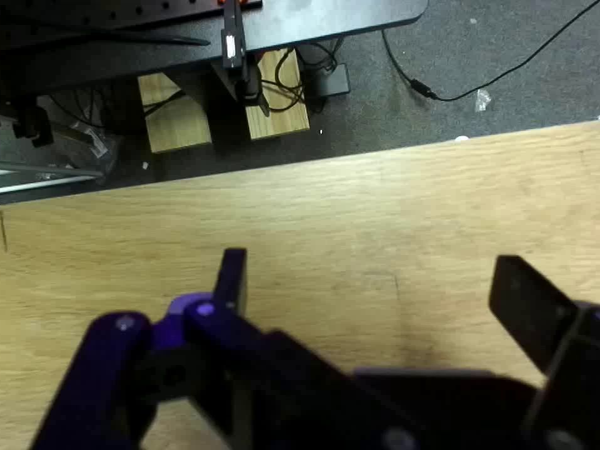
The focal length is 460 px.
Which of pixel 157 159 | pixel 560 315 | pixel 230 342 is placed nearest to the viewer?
pixel 230 342

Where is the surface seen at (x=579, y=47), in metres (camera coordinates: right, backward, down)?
(0.778, -1.330, -0.497)

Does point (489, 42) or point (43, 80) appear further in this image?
point (489, 42)

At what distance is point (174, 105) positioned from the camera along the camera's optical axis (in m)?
1.283

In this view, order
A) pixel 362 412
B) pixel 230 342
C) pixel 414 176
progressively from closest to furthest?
1. pixel 362 412
2. pixel 230 342
3. pixel 414 176

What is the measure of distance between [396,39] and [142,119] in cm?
76.6

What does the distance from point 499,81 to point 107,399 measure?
1.457 m

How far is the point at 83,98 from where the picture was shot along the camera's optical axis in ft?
4.152

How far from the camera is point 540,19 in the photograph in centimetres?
132.7

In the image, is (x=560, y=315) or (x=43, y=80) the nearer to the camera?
(x=560, y=315)

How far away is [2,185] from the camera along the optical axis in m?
1.147

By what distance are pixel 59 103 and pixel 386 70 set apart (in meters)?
0.935

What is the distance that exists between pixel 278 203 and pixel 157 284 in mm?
94

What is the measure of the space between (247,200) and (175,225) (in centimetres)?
4.9

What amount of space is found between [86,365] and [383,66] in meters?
1.371

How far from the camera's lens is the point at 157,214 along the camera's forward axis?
0.288 m

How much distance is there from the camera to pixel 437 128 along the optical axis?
1.346 metres

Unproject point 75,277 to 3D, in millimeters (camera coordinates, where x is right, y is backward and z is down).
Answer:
(-145, -289, 34)

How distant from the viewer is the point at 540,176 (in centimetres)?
29.1

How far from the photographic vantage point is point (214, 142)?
1333 mm

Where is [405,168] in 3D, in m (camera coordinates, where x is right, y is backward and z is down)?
(0.065, -0.290, -0.035)

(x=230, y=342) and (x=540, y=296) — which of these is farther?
(x=540, y=296)

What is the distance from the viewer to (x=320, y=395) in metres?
0.080
